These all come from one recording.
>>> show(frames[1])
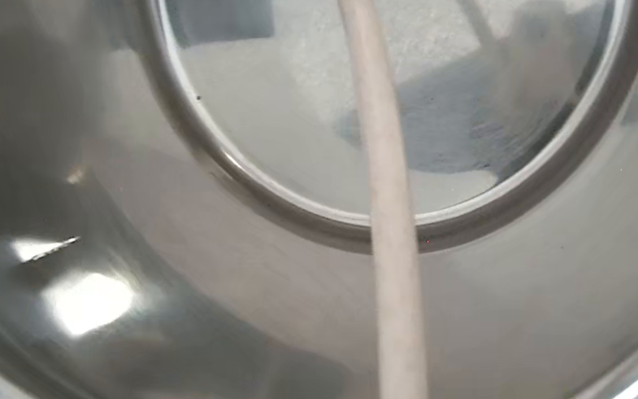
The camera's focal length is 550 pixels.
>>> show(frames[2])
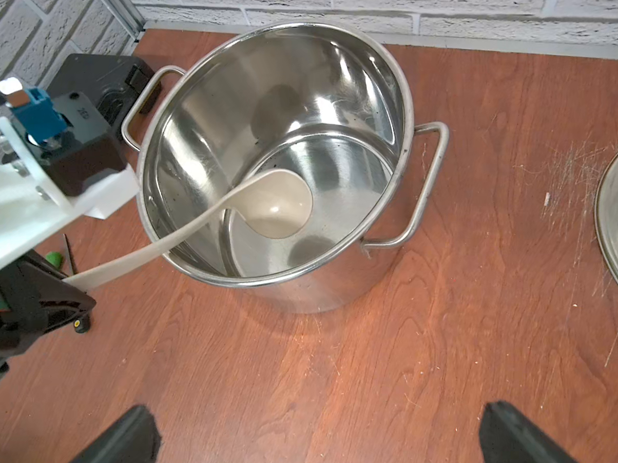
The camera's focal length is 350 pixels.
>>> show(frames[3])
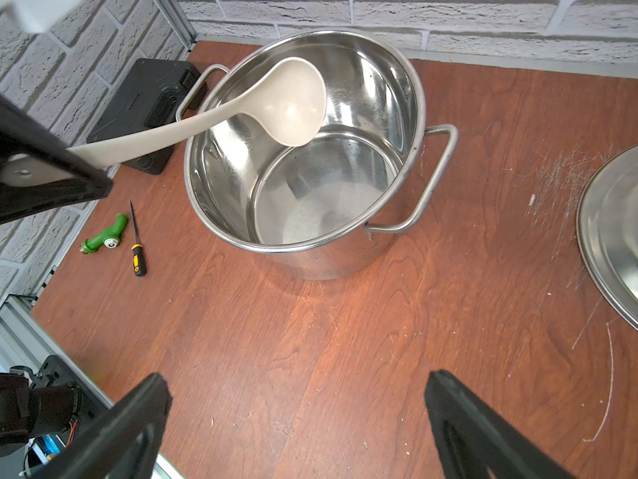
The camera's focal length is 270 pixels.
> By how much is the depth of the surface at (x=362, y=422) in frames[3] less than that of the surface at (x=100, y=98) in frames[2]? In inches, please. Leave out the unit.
10.1
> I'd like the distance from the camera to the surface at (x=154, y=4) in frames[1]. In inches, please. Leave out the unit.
10.9
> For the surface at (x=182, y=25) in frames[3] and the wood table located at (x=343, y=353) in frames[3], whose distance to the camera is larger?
surface at (x=182, y=25) in frames[3]
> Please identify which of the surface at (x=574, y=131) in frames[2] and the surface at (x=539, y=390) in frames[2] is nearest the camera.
surface at (x=539, y=390) in frames[2]
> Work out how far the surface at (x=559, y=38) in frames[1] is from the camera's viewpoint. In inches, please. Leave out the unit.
9.0
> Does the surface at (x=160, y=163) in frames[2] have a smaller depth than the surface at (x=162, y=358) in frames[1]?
no
